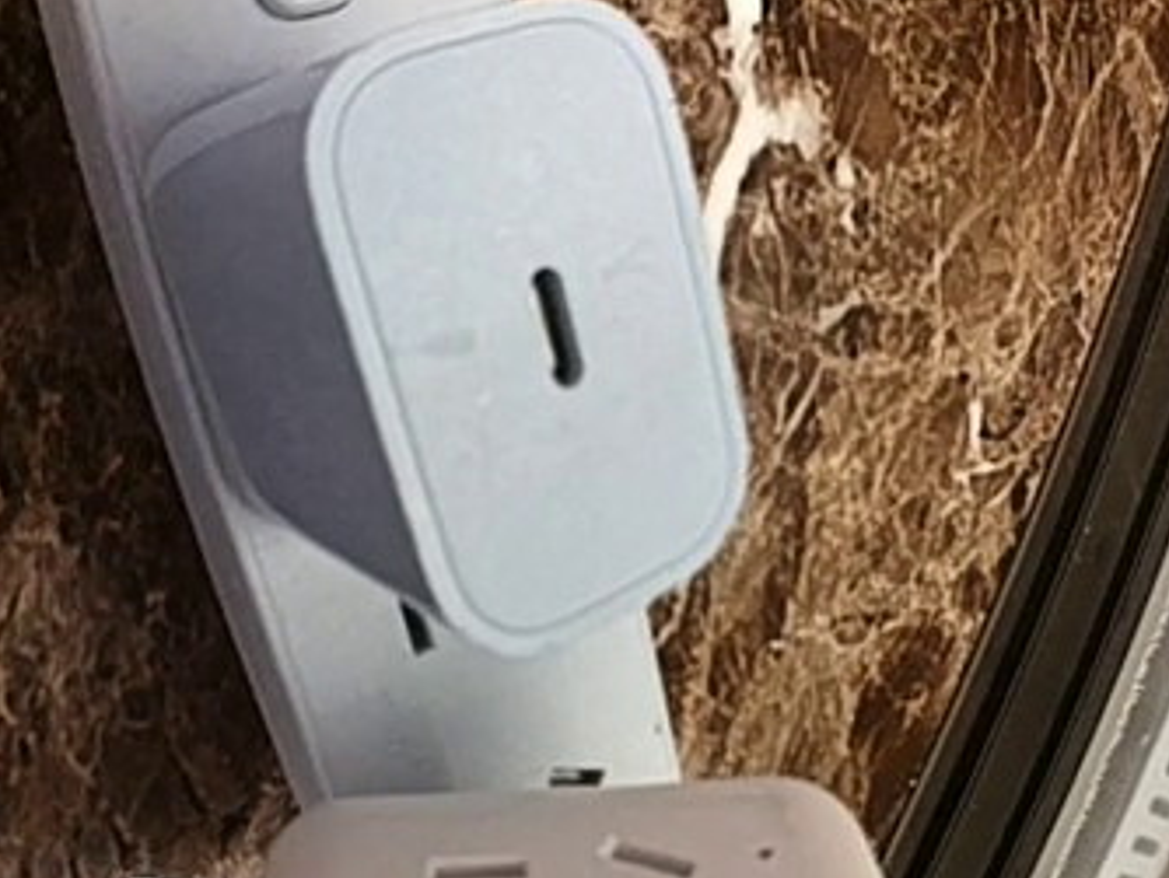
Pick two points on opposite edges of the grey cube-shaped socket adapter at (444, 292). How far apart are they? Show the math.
True span ≈ 4.0 cm
Edges: (381, 39), (534, 649)
Span in the image = √((534 − 381)² + (649 − 39)²) = 629 px
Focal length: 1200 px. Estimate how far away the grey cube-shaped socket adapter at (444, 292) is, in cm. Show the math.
Distance from the camera = focal length × true span ÷ span in the image = 1200 × 4.0 ÷ 629 = 7.6 cm
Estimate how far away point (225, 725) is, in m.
0.145
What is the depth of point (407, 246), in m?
0.070
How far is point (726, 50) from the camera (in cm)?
16.2
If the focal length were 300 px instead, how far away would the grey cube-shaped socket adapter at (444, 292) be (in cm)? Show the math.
Distance from the camera = focal length × true span ÷ span in the image = 300 × 4.0 ÷ 629 = 1.9 cm
